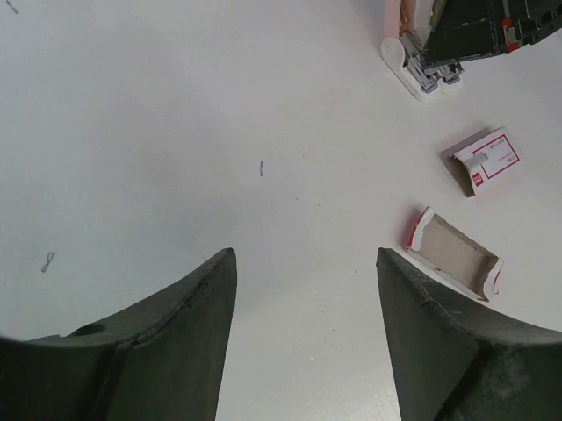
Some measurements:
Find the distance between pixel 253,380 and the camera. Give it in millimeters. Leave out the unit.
234
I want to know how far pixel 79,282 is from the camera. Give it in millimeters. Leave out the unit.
235
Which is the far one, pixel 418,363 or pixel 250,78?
pixel 250,78
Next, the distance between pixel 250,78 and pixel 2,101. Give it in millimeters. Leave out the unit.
166
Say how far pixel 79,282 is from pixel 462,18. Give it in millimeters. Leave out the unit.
309
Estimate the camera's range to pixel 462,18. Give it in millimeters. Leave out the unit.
260
